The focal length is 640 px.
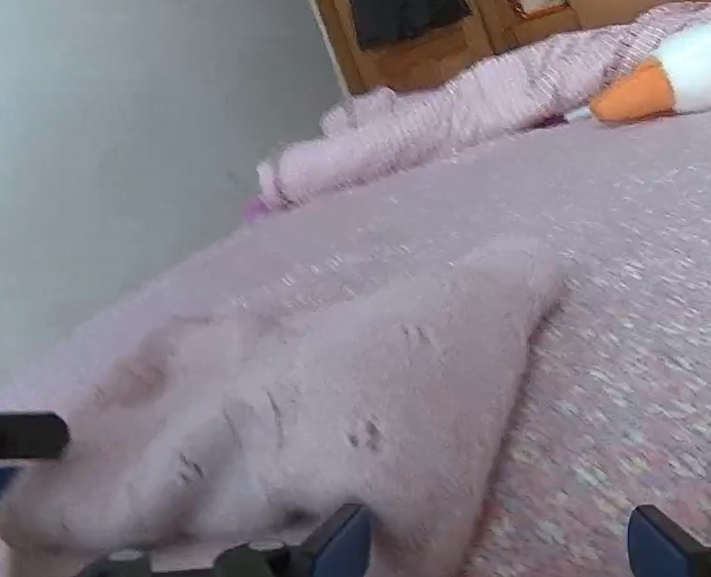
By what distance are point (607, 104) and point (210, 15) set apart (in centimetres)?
266.9

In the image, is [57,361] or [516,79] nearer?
[57,361]

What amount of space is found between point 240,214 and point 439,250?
97.80 inches

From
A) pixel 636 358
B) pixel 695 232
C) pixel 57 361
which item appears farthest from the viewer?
pixel 57 361

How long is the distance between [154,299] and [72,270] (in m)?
1.427

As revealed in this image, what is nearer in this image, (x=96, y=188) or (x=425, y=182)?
(x=425, y=182)

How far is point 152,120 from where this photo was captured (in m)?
2.602

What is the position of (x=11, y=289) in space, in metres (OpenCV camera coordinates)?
(-1.186, -0.033, 1.990)

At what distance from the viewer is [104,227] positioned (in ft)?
7.699

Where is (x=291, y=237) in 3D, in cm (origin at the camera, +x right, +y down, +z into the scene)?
(-9.5, -7.5, 95.1)

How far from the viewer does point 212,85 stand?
291.5 centimetres

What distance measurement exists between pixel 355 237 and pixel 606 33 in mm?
673

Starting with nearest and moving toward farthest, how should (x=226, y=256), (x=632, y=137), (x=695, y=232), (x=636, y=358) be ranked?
(x=636, y=358) → (x=695, y=232) → (x=632, y=137) → (x=226, y=256)

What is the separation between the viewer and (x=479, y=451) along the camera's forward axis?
0.694ft

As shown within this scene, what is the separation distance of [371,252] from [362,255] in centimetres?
1.2

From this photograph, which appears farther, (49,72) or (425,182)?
(49,72)

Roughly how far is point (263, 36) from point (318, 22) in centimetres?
57.4

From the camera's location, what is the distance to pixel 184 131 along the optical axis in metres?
2.733

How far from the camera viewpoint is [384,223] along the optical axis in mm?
769

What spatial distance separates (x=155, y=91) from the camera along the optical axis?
2633 millimetres

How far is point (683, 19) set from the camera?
37.60 inches

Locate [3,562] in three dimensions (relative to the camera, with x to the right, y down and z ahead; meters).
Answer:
(-0.235, 0.160, 0.343)

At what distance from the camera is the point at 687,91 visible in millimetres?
733
